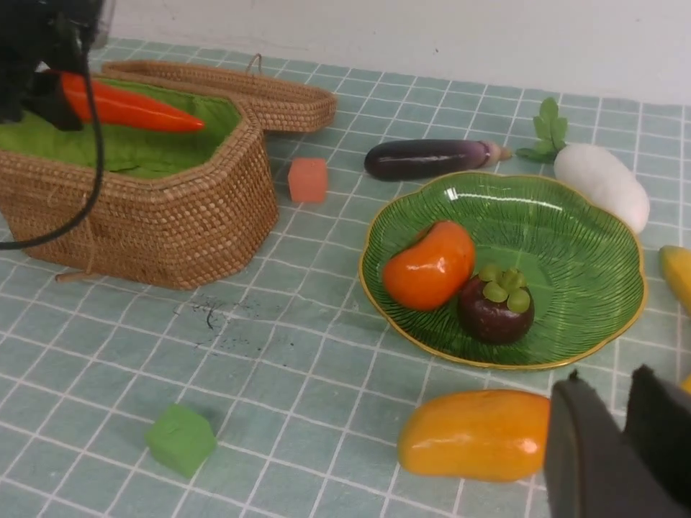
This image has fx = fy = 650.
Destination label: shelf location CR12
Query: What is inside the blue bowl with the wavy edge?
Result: The bowl is green; it holds orange-red produce and a mangosteen.
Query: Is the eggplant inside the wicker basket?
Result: No, it's on the table surface.
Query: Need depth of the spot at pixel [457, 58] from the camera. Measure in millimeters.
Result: 864 millimeters
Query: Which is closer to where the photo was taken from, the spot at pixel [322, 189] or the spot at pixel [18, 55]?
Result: the spot at pixel [18, 55]
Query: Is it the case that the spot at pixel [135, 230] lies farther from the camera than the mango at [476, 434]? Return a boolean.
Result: true
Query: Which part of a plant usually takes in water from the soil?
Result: The roots
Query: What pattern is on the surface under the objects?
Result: A grid of pale lines
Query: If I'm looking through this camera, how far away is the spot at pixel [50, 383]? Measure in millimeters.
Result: 570 millimeters
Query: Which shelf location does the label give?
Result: CR12
